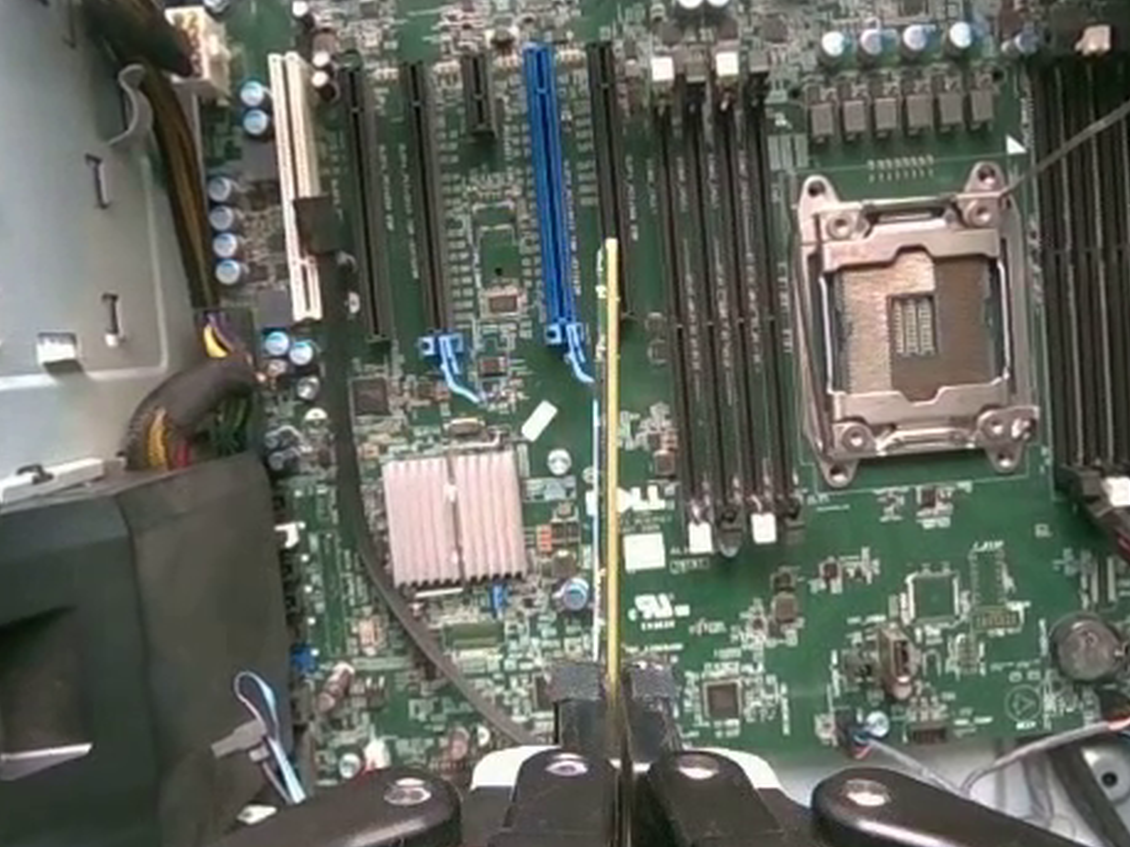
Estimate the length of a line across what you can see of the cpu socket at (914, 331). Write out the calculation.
Physical span ≈ 8.4 cm
Edge pixels: (903, 199), (925, 455)
Span in the image = √((925 − 903)² + (455 − 199)²) = 257 px
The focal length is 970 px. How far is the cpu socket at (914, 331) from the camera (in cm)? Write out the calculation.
Depth = focal length × physical span / span in the image = 970 × 8.4 / 257 = 31.7 cm
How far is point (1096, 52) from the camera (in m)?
0.300
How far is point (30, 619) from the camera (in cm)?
19.9
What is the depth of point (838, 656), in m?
0.329
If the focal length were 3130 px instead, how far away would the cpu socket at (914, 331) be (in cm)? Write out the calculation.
Depth = focal length × physical span / span in the image = 3130 × 8.4 / 257 = 102.3 cm
